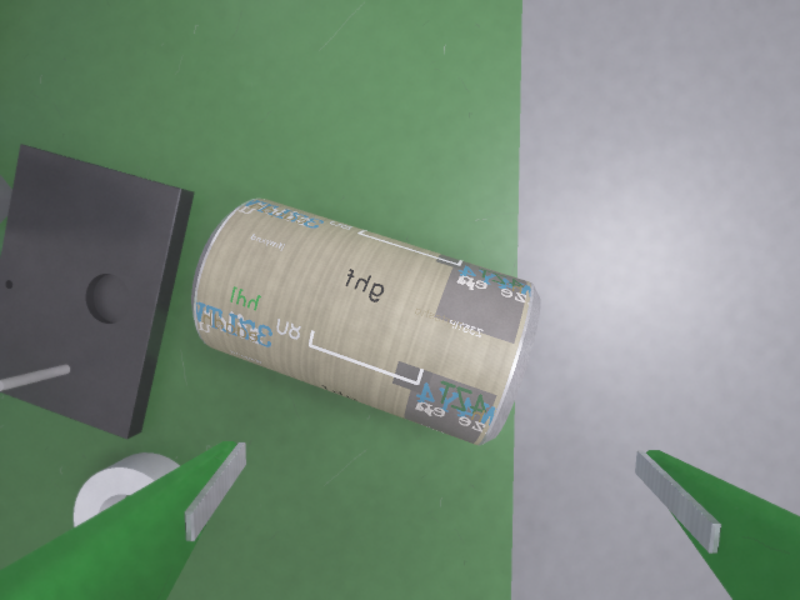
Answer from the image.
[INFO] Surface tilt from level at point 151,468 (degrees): 90 deg
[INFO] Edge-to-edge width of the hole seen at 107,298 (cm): 2.5 centimeters
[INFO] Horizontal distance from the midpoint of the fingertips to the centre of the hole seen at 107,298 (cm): 17.7 centimeters
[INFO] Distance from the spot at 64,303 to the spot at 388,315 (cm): 18.7 centimeters
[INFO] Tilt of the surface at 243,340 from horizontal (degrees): 35 deg
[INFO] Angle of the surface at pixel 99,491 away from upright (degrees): 90 deg
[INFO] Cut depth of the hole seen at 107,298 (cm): 0.5 centimeters
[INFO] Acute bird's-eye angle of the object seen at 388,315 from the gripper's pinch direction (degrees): 17 deg
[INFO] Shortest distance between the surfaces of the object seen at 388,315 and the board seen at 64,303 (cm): 4.8 centimeters
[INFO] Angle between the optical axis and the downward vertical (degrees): 10 deg
